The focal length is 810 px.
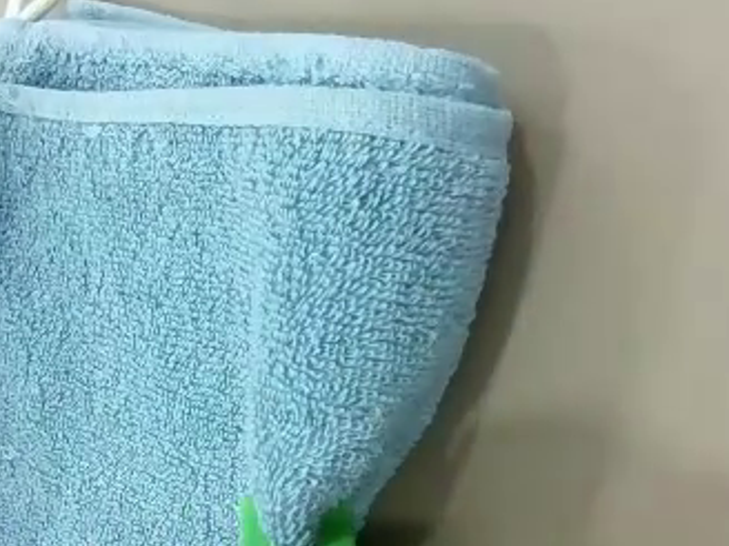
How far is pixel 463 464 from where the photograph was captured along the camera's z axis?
14.5 centimetres

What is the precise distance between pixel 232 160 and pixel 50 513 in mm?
94

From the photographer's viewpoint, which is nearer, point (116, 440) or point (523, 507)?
point (523, 507)

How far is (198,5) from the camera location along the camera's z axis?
0.631 ft

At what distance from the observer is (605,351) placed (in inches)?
5.09

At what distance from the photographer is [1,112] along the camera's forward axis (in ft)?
0.58

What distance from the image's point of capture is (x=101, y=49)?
0.17 meters

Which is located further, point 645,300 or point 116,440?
point 116,440

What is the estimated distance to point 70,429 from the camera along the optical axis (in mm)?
167

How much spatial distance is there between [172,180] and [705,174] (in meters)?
0.10

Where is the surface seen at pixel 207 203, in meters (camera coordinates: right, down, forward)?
(-0.029, -0.013, 0.147)

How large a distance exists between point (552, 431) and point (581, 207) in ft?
0.13

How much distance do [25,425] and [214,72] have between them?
92 mm

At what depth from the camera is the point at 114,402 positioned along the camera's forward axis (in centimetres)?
16.0

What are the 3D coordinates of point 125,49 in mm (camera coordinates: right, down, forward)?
(-51, -49, 165)

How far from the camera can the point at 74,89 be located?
0.558ft

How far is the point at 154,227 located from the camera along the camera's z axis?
155mm

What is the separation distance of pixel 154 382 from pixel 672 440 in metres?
0.10

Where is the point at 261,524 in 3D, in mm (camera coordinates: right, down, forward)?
(-17, 42, 129)

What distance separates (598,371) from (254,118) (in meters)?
0.07

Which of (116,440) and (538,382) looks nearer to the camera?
(538,382)
